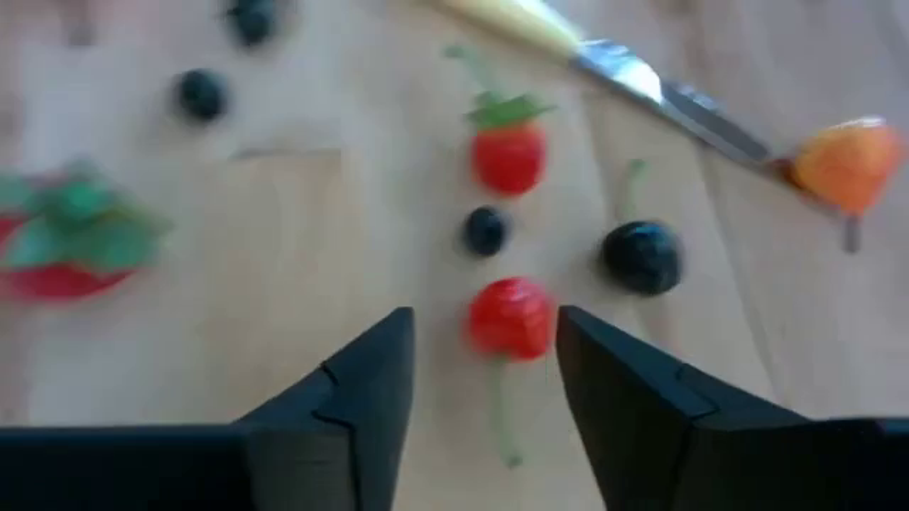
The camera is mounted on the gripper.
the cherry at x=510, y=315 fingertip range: 1 inch
